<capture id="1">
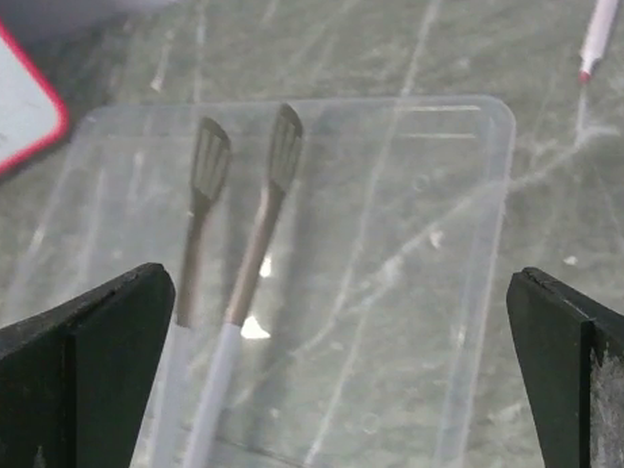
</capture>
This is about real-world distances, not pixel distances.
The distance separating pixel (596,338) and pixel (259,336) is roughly 12.0 inches.
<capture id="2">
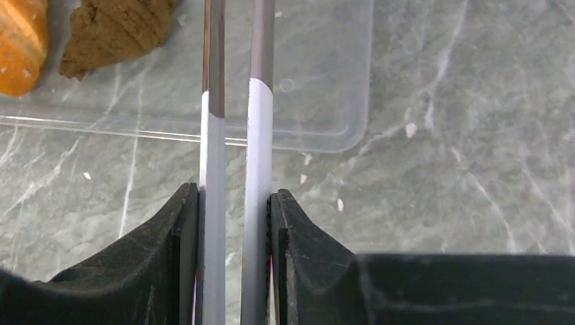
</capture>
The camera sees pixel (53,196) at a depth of 12.1 inches.
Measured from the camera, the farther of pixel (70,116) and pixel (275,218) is pixel (70,116).
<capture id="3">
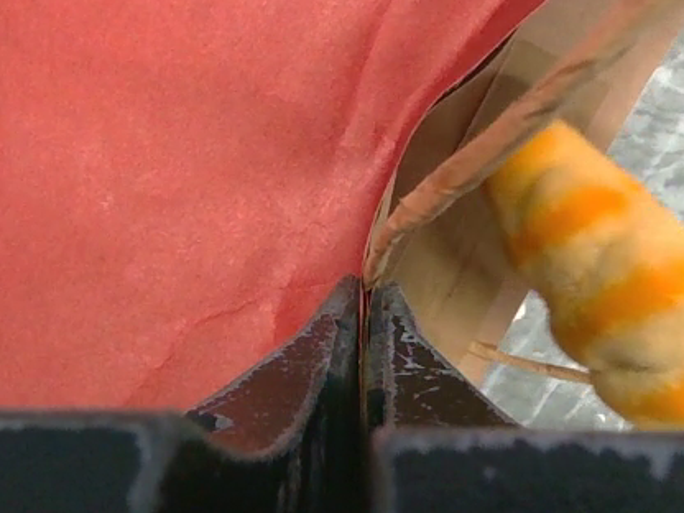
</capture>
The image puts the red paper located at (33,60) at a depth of 10.0 inches.
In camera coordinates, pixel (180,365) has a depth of 10.7 inches.
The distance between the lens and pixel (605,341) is 7.4 inches.
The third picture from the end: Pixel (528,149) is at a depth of 13.0 inches.
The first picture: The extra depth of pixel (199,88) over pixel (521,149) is 6.3 inches.
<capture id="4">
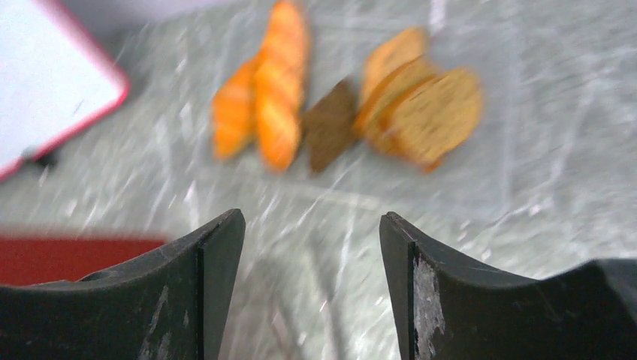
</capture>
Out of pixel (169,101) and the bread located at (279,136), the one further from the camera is pixel (169,101).
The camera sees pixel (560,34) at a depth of 16.0 inches.
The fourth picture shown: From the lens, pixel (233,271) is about 5.4 inches away.
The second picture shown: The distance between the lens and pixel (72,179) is 12.2 inches.
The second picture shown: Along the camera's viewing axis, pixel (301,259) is 3.4 inches out.
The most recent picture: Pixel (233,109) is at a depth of 15.4 inches.
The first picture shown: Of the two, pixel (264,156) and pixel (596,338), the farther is pixel (264,156).
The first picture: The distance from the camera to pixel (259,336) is 15.1 inches.
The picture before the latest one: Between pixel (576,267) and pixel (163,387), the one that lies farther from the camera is pixel (163,387).
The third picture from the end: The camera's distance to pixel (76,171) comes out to 12.3 inches.
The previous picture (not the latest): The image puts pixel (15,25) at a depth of 9.9 inches.
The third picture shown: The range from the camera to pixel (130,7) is 10.1 inches.
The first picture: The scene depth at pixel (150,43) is 21.6 inches.
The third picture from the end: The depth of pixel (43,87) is 12.6 inches.
